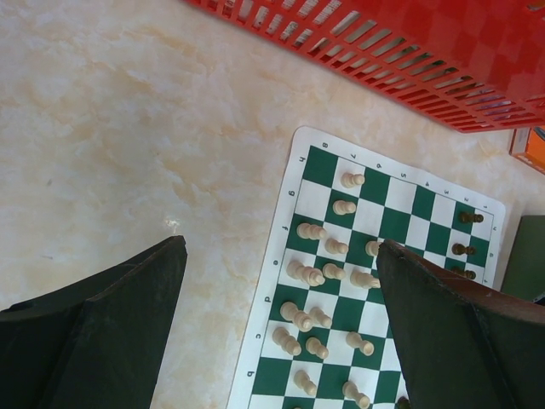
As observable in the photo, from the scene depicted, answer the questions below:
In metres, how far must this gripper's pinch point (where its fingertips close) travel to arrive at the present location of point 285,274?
0.20

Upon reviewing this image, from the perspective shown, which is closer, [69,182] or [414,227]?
[69,182]

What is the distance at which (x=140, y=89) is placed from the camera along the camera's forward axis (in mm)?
296

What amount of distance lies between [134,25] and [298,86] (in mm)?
166

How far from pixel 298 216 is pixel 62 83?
0.796 ft

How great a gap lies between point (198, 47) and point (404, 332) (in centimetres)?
30.4

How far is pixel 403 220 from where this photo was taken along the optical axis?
39.9 centimetres

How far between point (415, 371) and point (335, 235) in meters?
0.26

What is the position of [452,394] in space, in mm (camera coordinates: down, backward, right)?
(48, -83, 45)

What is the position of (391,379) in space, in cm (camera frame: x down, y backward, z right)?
(20.6, -38.8, 13.5)

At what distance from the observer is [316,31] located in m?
0.29

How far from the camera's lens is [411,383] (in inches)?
4.29

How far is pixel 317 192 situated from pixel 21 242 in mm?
269

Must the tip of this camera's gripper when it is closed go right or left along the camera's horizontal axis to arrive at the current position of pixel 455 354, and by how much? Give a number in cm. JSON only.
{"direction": "right", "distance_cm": 4.3}

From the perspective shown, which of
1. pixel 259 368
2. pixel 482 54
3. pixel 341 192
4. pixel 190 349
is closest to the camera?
pixel 482 54

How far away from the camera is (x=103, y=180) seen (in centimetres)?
28.5

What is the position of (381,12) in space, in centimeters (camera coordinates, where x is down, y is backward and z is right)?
(-14.2, -24.3, 7.7)

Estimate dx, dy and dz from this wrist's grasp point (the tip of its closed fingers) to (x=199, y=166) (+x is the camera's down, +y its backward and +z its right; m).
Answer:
(-0.055, -0.165, -0.074)

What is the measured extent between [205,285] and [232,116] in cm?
16.6

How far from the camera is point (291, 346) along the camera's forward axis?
0.31m

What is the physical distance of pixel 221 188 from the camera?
1.054 ft

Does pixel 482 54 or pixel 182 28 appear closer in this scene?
pixel 482 54

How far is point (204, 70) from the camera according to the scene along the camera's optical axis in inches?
12.50

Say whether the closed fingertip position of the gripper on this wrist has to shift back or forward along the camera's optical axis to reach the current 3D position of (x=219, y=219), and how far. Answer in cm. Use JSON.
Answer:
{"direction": "forward", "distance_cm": 17.1}

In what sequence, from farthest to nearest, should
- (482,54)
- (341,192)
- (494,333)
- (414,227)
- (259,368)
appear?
(414,227)
(341,192)
(259,368)
(482,54)
(494,333)

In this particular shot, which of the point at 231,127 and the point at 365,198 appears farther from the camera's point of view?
the point at 365,198

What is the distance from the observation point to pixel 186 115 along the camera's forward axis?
1.019 feet
